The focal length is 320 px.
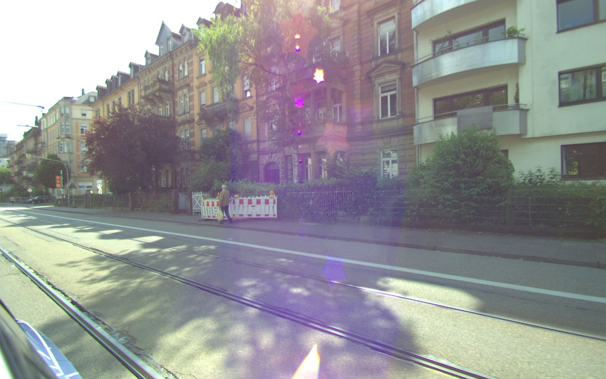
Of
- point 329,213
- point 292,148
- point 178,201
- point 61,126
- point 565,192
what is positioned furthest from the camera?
point 61,126

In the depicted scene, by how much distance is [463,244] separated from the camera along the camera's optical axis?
7874mm

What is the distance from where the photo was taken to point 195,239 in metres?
10.0

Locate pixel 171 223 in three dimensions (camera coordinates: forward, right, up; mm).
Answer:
(16469, -6858, -1719)

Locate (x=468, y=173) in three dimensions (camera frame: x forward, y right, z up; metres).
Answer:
(10.62, 5.50, 0.51)

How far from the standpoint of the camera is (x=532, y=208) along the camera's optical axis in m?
8.99

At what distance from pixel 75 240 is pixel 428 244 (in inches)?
432

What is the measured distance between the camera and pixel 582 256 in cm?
637

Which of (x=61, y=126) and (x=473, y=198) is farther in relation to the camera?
(x=61, y=126)

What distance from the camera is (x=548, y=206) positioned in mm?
8811

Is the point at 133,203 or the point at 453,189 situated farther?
the point at 133,203

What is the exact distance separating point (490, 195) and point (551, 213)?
149cm

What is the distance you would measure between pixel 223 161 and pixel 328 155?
1144 centimetres

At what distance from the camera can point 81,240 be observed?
1020 centimetres

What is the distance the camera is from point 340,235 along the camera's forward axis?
9.79m

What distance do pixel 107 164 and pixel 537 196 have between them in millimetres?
27877

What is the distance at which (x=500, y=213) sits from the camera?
958 centimetres

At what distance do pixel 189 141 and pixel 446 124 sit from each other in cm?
2497

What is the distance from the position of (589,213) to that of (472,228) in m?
2.71

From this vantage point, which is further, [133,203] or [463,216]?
[133,203]

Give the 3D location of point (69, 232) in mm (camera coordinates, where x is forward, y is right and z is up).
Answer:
(13033, -9712, -1737)

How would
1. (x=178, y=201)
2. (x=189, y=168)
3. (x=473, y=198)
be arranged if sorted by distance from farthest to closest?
(x=189, y=168), (x=178, y=201), (x=473, y=198)

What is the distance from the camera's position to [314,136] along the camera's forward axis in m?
18.8
